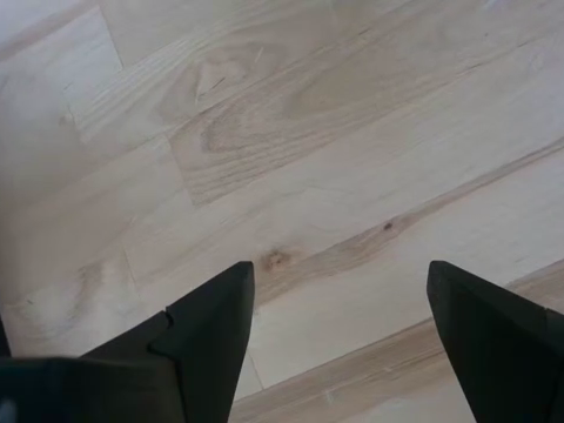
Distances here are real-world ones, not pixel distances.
Checking: how far is the point at (x=300, y=52) from the point at (x=55, y=248)?
Answer: Approximately 6.8 inches.
How long would a straight line from the point at (x=58, y=203) to the point at (x=505, y=296) be?
Answer: Around 9.0 inches, point to point.
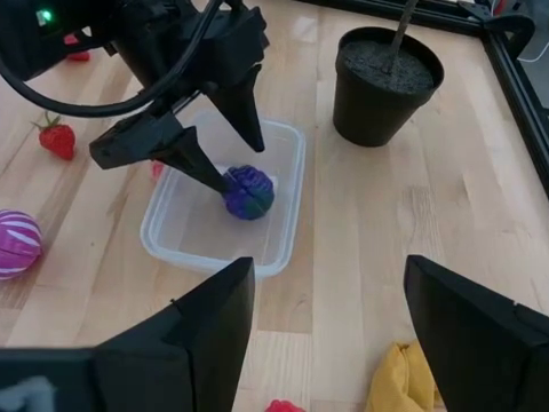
Checking: how far is the point at (x=176, y=189) from the point at (x=15, y=345)?
Answer: Approximately 7.2 inches.
How long would a straight line from the point at (x=106, y=144) to the point at (x=47, y=84) be?
Answer: Around 10.4 inches, point to point.
